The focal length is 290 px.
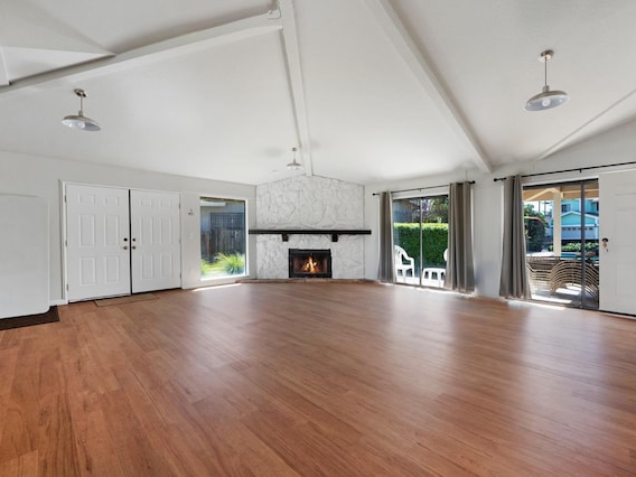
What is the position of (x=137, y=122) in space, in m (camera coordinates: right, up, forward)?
(-2.53, 1.62, 4.14)

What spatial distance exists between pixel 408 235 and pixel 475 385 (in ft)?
15.8

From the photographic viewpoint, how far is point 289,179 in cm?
747

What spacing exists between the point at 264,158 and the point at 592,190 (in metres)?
5.55

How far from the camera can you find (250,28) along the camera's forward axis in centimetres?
267

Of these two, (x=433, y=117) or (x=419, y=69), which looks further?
(x=433, y=117)

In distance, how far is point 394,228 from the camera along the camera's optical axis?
6.97m

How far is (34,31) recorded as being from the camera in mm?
2532

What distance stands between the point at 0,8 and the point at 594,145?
685cm

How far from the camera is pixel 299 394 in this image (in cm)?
211

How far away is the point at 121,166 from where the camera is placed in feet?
18.0

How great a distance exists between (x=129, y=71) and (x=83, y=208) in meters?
3.16

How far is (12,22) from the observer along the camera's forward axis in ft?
8.11

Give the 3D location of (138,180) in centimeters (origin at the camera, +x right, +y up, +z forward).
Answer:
(-347, 112, 572)

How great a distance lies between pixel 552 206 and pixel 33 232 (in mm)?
8300

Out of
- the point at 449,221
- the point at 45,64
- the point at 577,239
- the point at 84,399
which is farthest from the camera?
the point at 449,221

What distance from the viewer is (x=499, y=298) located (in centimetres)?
513

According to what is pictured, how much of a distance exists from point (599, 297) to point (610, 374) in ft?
8.50

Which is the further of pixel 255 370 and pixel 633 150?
pixel 633 150

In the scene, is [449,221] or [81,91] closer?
[81,91]

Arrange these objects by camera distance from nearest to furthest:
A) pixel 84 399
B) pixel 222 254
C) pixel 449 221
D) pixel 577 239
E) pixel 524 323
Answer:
pixel 84 399 < pixel 524 323 < pixel 577 239 < pixel 449 221 < pixel 222 254

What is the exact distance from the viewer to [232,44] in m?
2.90

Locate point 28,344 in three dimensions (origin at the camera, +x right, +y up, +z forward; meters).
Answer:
(-3.11, -1.14, 3.20)
